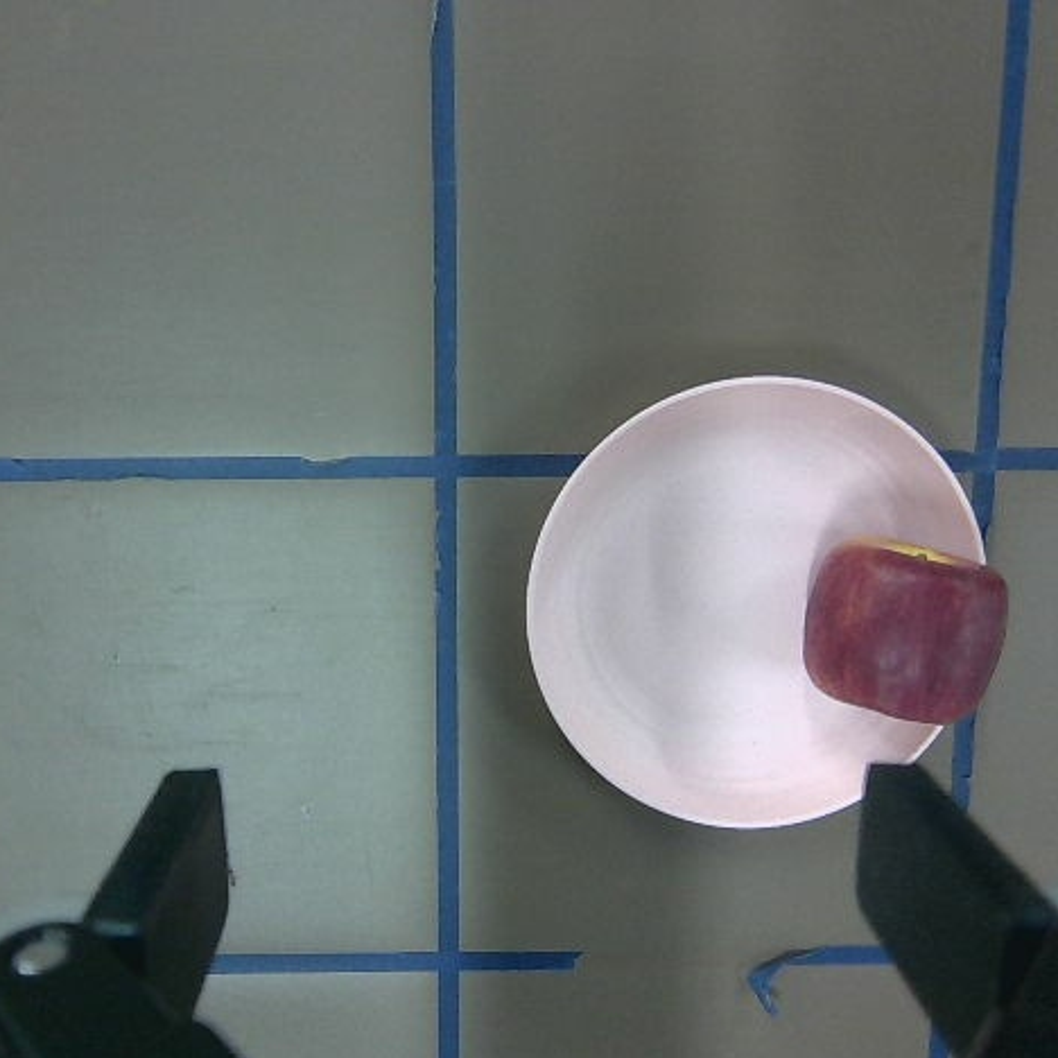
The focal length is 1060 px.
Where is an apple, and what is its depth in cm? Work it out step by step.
Position in the image: (905, 627)
Opposite edges: (883, 711), (924, 547)
Apparent size = √((924 − 883)² + (711 − 547)²) = 169 px
Physical size ≈ 6.8 cm
Depth = focal length × physical size / apparent size = 1060 × 6.8 / 169 = 42.7 cm
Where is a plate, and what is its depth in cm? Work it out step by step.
Position in the image: (688, 532)
Opposite edges: (694, 821), (800, 379)
Apparent size = √((800 − 694)² + (821 − 379)²) = 455 px
Physical size ≈ 19.5 cm
Depth = focal length × physical size / apparent size = 1060 × 19.5 / 455 = 45.4 cm
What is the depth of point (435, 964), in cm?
50.1
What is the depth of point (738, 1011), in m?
0.506
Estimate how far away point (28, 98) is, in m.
0.439
